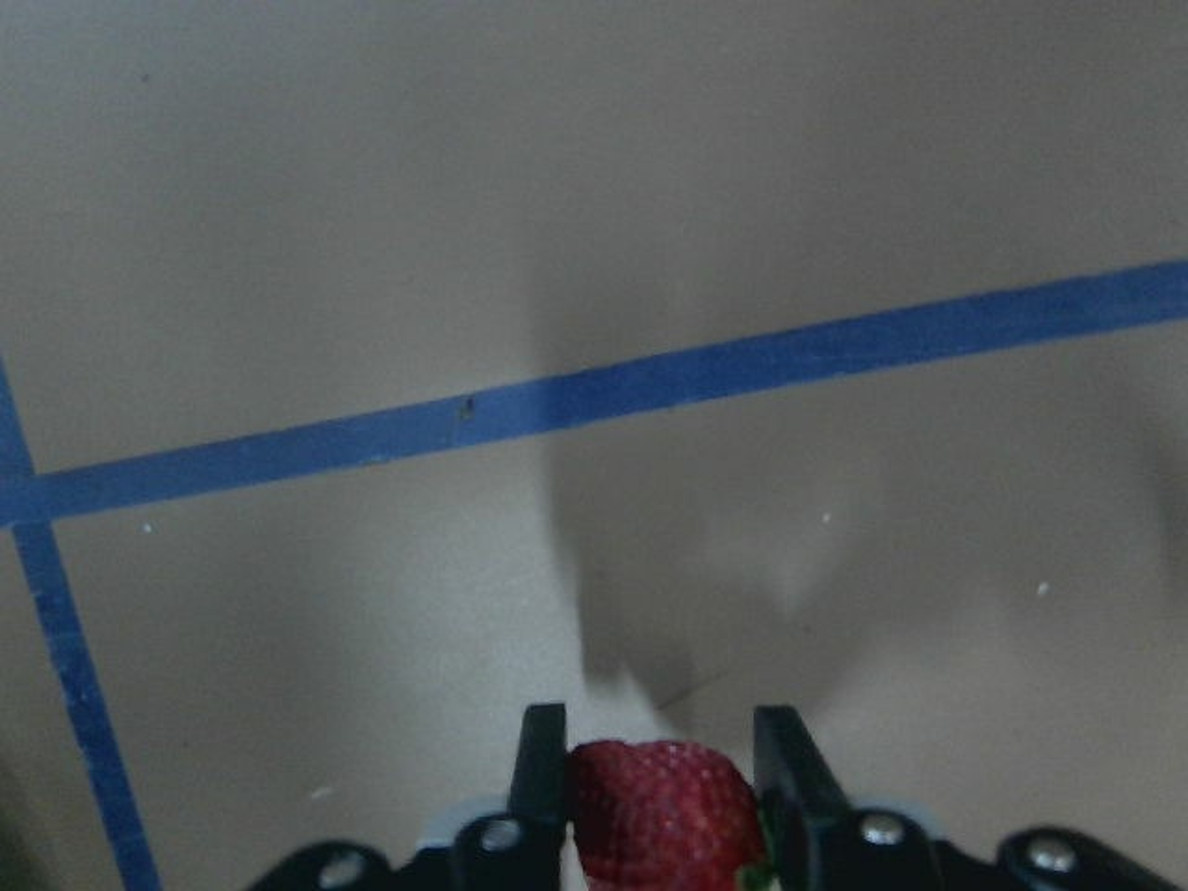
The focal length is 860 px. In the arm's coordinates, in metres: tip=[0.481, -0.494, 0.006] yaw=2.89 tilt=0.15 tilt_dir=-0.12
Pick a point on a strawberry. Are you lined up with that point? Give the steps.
Strawberry: pixel (665, 815)
Spot straight below the gripper: (662, 758)
Error right in the picture: about 0.003 m
Error up in the picture: about 0.004 m
Picture right, in the arm's axes = (cos(yaw), sin(yaw)) = (cos(2.89), sin(2.89)) = (-0.969, 0.249)
Picture up, in the arm's axes = (-sin(yaw), cos(yaw)) = (-0.249, -0.969)
Move = error right * picture right + error up * picture up = 0.003 * (-0.969, 0.249) + 0.004 * (-0.249, -0.969) = (-0.004, -0.003) m
Goal = tip + move = (0.481, -0.494) + (-0.004, -0.003) = (0.477, -0.497) m
Distance to move = sqrt((-0.004)^2 + (-0.003)^2) = 0.005 m
Lined up (within 0.02 m)? 0.005 < 0.02, so yes
